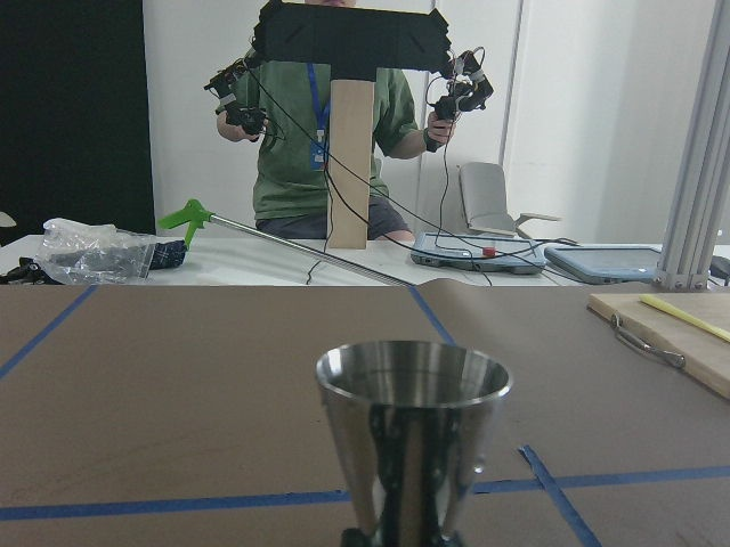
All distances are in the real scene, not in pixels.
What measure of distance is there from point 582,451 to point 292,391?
8.84 inches

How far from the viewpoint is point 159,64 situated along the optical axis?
2239mm

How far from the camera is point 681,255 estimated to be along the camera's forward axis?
729 mm

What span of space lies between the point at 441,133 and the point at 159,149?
1406 millimetres

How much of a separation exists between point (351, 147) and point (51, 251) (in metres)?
0.662

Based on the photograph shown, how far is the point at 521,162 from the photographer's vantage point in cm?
271.6

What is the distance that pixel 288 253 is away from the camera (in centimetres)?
123.3

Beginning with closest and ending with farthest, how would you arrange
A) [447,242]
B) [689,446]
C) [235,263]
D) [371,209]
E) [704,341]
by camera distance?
[689,446] → [704,341] → [235,263] → [447,242] → [371,209]

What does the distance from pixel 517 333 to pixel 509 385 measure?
41.0 centimetres

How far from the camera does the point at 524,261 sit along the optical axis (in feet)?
3.797

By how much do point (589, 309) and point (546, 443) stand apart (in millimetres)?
325

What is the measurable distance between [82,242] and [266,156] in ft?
2.486

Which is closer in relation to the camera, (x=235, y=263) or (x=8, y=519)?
(x=8, y=519)

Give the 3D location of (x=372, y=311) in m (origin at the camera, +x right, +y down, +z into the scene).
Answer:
(0.008, 0.041, 0.622)

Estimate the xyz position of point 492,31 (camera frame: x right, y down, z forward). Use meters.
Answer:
(0.595, -1.155, 2.492)

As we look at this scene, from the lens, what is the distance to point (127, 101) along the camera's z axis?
2220mm

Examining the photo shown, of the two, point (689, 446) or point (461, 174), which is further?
point (461, 174)

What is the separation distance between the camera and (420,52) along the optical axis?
1.201 m

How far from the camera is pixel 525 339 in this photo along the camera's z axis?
0.566 metres

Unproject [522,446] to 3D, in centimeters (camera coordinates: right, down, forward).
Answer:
(11.3, 12.2, 38.0)

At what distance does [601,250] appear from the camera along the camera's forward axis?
1308 millimetres

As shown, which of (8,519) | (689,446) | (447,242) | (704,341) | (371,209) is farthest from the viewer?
(371,209)

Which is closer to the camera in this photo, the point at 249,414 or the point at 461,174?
the point at 249,414
